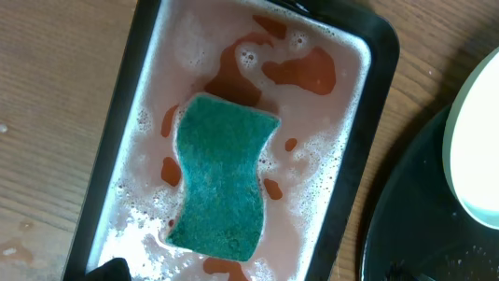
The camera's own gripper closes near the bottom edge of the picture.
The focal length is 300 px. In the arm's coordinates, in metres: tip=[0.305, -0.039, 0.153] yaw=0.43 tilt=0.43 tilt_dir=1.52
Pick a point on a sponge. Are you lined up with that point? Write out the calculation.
Sponge: at (223, 177)
Spot straight below the gripper: (219, 199)
Offset right in the image ≈ 0.003 m
Offset up in the image ≈ 0.016 m
Image right, in the arm's axes = (cos(yaw), sin(yaw)) = (cos(0.43), sin(0.43)) = (0.909, 0.417)
Image up, in the arm's axes = (-sin(yaw), cos(yaw)) = (-0.417, 0.909)
Move = offset right · image right + offset up · image up = 0.003 · (0.909, 0.417) + 0.016 · (-0.417, 0.909) = (-0.004, 0.016) m
Goal = tip + move = (0.305, -0.039) + (-0.004, 0.016) = (0.301, -0.023) m
Length of the move = √((-0.004)² + 0.016²) = 0.016 m
Lined up (within 0.02 m)? 0.016 < 0.02, so yes
